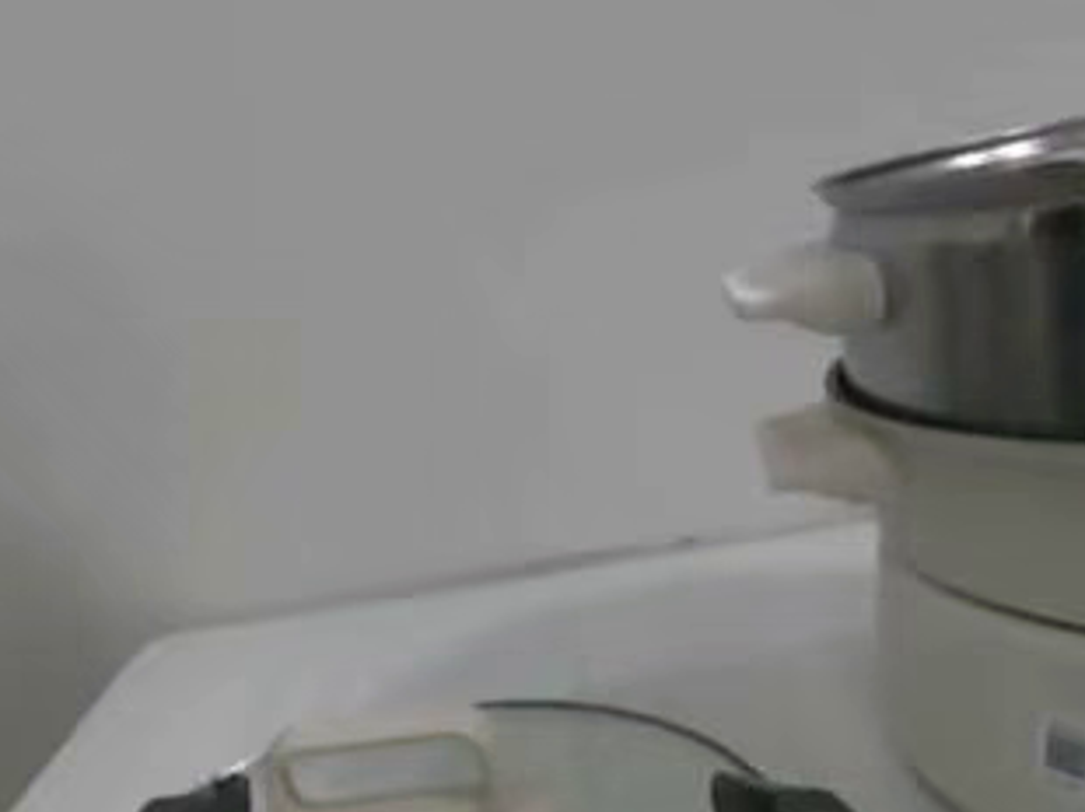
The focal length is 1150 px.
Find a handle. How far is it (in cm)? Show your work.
Location: (813, 288)
Edges: (726, 288), (883, 288)
Span in the image = 883 - 726 = 157 px
Real span ~ 4.9 cm
Distance = focal length * real span / span in the image = 1150 * 4.9 / 157 = 35.9 cm
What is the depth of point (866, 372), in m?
0.391
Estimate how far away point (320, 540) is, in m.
0.751
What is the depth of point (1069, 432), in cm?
30.6
